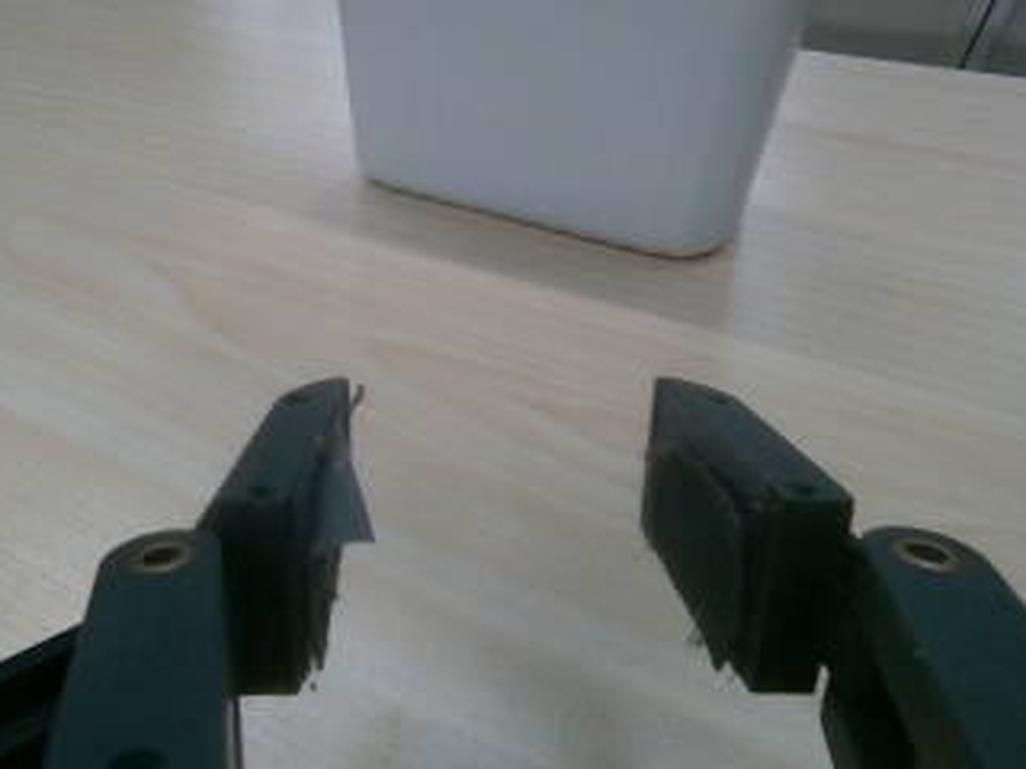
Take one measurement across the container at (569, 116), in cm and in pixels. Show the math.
True size: about 14.0 cm
Opposite edges: (354, 128), (767, 128)
Size in the image = 767 - 354 = 413 px
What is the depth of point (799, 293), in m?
0.22
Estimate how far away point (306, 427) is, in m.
0.09
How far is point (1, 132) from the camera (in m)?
0.32
